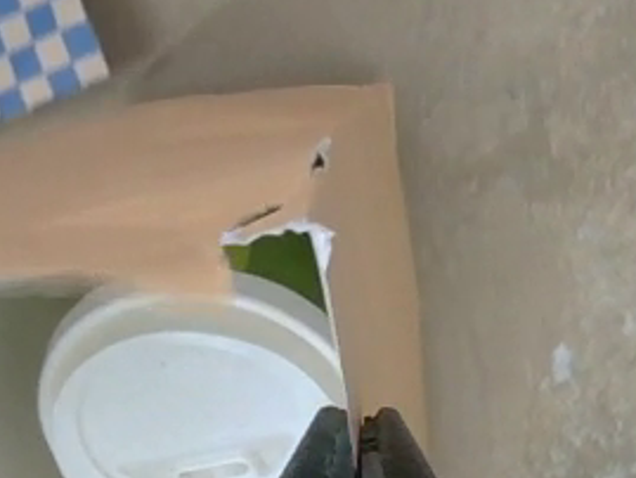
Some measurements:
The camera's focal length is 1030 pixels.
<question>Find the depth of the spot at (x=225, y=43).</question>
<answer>Maybe 39.5 centimetres.</answer>
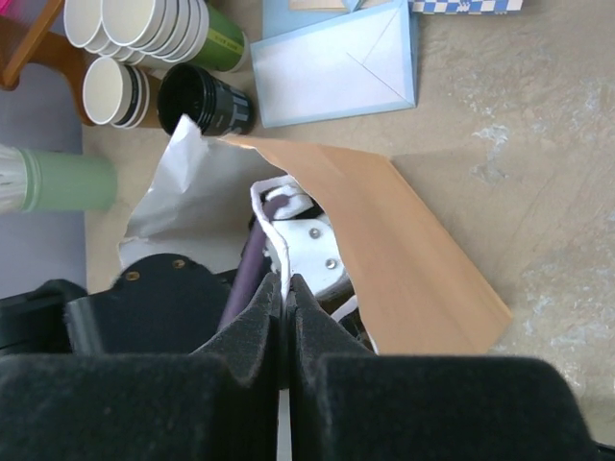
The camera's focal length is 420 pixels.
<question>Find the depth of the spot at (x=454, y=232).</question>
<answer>Maybe 44.2 centimetres.</answer>
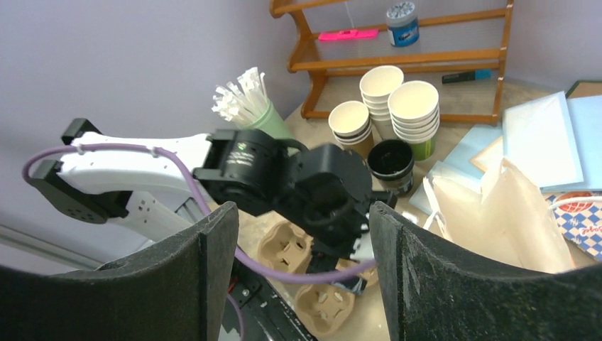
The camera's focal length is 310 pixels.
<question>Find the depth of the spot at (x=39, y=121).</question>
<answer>Maybe 60.1 centimetres.</answer>
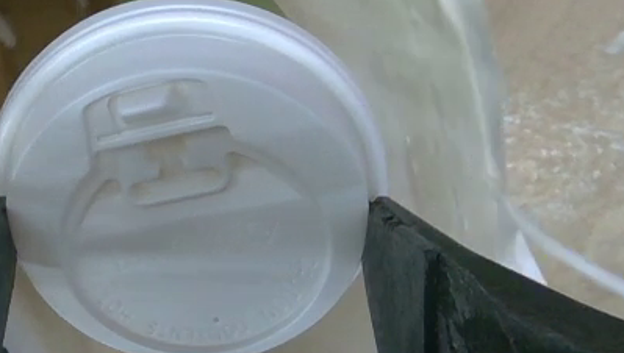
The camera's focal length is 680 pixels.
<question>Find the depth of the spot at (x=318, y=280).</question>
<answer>Maybe 15.5 centimetres.</answer>
